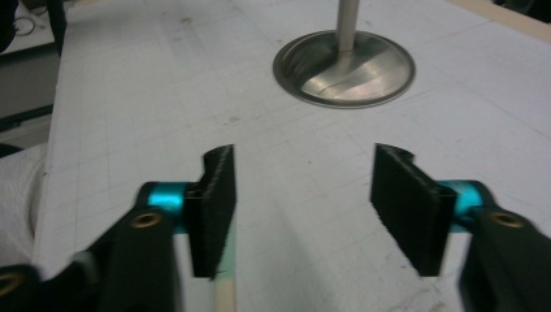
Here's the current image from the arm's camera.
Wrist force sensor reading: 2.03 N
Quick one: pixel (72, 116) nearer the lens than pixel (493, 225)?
no

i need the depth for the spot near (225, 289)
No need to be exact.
16 centimetres

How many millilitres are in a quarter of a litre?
250 millilitres

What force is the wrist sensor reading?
2.03 N

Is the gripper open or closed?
The gripper is open, with a wide gap between its two fingers.

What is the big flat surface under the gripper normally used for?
It looks like a table top, which is normally used for putting things on and working at.

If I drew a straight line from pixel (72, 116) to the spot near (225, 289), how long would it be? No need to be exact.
24 centimetres

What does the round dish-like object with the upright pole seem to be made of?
It seems to be made of shiny metal, perhaps stainless steel.

